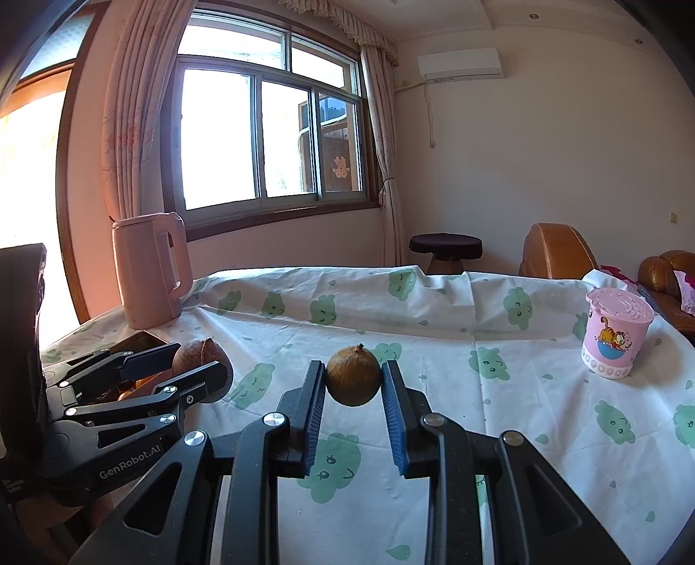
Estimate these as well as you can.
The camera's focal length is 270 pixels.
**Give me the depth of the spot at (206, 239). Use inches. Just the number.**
46.5

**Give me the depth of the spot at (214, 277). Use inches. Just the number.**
19.8

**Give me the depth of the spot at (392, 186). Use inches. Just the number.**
86.7

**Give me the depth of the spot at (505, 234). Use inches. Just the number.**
79.5

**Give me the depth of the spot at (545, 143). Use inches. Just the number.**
59.1

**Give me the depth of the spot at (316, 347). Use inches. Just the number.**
13.2

